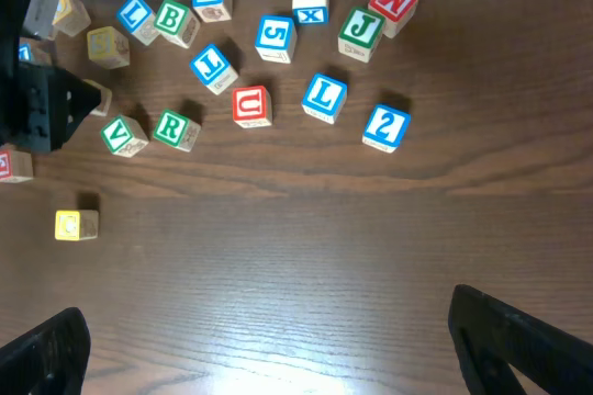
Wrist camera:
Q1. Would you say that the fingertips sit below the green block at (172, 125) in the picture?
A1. yes

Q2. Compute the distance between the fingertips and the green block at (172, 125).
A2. 0.276m

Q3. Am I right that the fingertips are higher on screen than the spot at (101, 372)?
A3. yes

